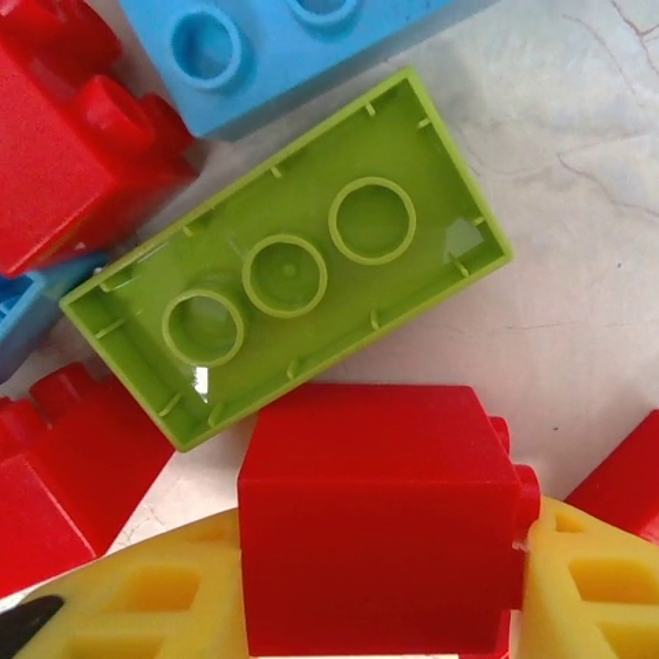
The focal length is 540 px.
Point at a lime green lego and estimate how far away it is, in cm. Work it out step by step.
Position in the image: (363, 225)
Edges: (120, 378), (461, 162)
Size in pixels = √((461 - 120)² + (378 - 162)²) = 404 px
True size ≈ 6.3 cm
Distance = focal length × true size / size in pixels = 540 × 6.3 / 404 = 8.4 cm
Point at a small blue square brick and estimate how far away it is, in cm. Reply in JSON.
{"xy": [238, 62], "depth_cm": 6.4}
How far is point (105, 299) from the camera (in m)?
0.09
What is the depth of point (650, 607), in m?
0.06
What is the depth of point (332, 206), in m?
0.08
